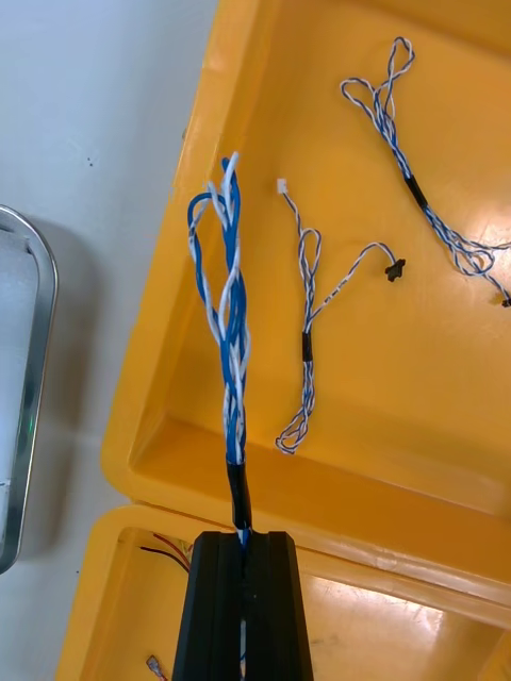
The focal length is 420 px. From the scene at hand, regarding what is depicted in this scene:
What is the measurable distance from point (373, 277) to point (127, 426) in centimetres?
16.8

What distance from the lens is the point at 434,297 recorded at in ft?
0.860

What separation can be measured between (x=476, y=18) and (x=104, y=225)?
0.234 meters

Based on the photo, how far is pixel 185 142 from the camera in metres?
0.185

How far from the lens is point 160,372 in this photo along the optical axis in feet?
0.732

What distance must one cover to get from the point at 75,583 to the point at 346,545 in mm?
227

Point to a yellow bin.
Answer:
[160,405]

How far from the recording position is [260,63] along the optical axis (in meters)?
0.230

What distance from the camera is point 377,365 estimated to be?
274 mm

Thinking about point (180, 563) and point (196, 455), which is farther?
point (180, 563)

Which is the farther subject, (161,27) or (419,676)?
(419,676)

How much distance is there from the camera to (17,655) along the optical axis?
349mm

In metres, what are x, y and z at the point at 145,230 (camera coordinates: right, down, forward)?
(-0.062, -0.067, 0.258)

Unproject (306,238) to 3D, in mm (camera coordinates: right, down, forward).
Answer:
(36, -61, 253)

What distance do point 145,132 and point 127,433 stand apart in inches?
6.76

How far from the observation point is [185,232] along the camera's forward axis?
193mm

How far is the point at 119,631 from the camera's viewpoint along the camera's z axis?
0.334 meters
